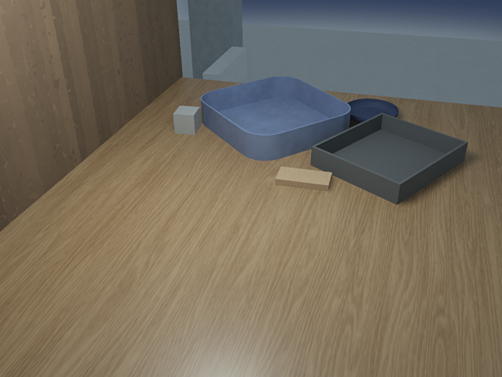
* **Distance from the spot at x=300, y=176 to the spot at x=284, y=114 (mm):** 351
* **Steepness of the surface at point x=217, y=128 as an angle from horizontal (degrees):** 90
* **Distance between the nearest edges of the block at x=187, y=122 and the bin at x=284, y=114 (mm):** 9
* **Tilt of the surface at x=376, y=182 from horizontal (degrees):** 90
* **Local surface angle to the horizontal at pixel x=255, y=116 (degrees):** 0
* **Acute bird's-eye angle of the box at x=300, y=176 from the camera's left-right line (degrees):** 15
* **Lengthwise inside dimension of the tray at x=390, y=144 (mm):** 251
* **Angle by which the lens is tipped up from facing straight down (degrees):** 59
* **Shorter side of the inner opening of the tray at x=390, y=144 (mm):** 218
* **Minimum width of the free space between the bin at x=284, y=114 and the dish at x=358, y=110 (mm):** 20
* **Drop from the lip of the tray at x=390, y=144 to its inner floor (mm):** 41
